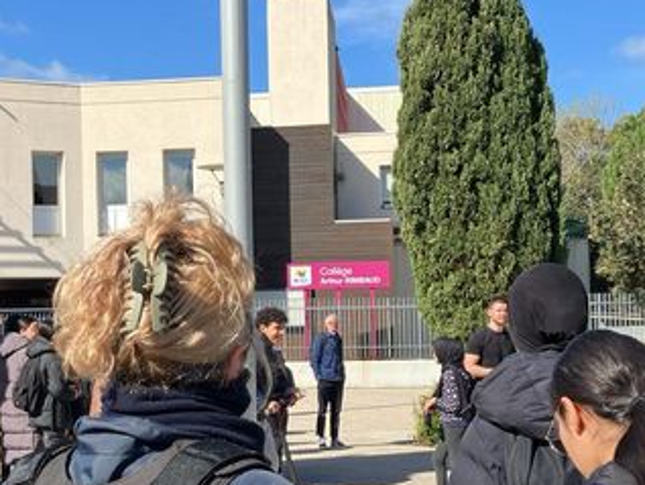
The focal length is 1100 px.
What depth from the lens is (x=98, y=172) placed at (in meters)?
30.0

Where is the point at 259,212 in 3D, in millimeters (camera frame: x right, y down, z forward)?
(-1779, -829, 30960)

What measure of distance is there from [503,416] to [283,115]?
28516 mm

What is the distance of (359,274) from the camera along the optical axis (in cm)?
3003

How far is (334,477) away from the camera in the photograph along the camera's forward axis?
1237 centimetres

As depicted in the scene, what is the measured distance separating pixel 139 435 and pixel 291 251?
29.2 meters

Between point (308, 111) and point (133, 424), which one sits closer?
point (133, 424)

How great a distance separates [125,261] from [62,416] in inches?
287

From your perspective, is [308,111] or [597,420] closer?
[597,420]

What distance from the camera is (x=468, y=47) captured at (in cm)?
1522

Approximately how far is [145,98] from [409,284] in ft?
29.0

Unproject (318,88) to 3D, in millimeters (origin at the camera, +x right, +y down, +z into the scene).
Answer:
(-135, -4304, 31232)

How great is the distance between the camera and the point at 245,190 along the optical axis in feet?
18.9

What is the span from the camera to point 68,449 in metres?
1.78

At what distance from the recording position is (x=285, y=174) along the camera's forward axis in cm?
3094

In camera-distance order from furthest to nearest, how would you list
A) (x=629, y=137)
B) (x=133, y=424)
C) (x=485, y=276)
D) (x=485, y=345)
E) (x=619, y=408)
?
(x=629, y=137) → (x=485, y=276) → (x=485, y=345) → (x=619, y=408) → (x=133, y=424)

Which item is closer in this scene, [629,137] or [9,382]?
[9,382]

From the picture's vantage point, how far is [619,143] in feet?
135

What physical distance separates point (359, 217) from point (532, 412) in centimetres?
3006

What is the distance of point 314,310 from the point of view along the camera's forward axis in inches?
1131

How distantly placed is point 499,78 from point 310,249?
15919mm

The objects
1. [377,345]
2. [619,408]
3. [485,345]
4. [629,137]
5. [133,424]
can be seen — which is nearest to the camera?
[133,424]

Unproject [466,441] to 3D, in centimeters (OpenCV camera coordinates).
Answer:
(43, 59, 329)
